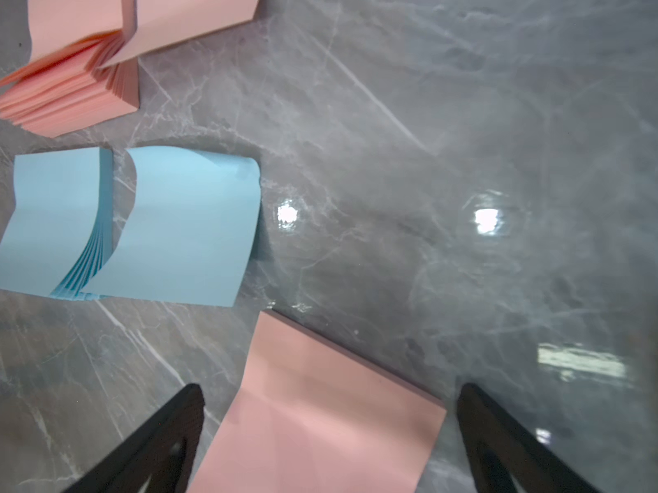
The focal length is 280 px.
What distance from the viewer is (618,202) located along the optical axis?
8.3 cm

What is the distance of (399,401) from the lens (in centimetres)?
10.1

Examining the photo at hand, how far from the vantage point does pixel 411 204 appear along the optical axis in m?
0.103

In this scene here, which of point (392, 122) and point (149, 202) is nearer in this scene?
point (392, 122)

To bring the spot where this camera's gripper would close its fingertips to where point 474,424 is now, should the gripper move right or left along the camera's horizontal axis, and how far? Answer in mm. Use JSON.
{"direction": "right", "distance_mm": 44}

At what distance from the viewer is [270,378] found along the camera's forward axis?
117 millimetres

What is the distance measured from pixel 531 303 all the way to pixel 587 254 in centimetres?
2.2

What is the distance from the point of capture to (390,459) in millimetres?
101

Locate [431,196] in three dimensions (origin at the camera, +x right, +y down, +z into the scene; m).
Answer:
(0.037, -0.017, 0.100)

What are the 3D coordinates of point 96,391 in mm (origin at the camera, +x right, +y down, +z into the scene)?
(-136, 79, 163)

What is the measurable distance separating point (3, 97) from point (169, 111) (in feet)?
0.286

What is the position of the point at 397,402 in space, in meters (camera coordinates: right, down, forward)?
(0.025, 0.053, 0.101)

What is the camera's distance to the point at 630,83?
0.267 feet

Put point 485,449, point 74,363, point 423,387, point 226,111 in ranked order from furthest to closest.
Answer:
point 74,363
point 226,111
point 423,387
point 485,449

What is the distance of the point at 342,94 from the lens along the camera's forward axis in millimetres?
110

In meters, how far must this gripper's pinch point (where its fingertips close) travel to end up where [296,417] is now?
0.027

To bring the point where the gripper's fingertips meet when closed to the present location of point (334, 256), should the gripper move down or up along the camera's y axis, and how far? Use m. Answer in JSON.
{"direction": "up", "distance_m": 0.045}

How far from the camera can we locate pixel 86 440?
167 millimetres

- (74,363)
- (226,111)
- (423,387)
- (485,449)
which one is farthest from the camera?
(74,363)

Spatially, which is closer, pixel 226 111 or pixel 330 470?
pixel 330 470

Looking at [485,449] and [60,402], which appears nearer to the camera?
[485,449]

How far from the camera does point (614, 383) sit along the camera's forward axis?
0.085 m

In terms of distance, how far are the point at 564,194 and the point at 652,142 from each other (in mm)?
25

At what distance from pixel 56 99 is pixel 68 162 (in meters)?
0.033

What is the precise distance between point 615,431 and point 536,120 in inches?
3.68

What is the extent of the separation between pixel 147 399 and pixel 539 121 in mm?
211

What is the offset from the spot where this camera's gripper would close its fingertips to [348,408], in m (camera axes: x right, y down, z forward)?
(0.006, 0.009, 0.010)
